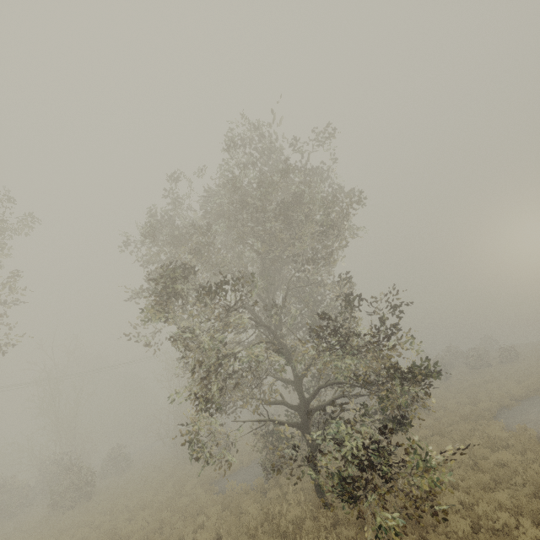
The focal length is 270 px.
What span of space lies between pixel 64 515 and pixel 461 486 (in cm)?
2268

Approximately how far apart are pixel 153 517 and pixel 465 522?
1328 cm

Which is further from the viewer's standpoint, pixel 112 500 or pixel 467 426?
pixel 112 500

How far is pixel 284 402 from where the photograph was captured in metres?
11.2

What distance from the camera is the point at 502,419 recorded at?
13.8 metres

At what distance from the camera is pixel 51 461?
25625mm

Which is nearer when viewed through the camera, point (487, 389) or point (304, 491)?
point (304, 491)

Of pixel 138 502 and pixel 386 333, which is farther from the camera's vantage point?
pixel 138 502

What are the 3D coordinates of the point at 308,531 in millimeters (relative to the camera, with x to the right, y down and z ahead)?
(1280, 8705, 9000)

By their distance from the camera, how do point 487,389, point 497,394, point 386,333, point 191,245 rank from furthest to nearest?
point 487,389 → point 497,394 → point 191,245 → point 386,333

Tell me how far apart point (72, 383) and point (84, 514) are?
16512 millimetres

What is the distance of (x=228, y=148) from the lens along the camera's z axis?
32.7ft

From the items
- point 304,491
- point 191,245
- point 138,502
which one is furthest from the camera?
point 138,502

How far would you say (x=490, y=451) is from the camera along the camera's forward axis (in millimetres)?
10914

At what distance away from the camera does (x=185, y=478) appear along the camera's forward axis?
712 inches

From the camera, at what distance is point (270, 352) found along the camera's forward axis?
10023 millimetres

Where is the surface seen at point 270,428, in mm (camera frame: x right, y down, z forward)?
(43, 16013, 27328)

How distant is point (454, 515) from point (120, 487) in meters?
24.6

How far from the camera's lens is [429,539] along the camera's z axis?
24.1ft

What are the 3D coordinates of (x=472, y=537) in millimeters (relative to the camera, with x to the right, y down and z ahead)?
(5029, 6666, 6719)

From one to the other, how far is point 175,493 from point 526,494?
17.0 meters
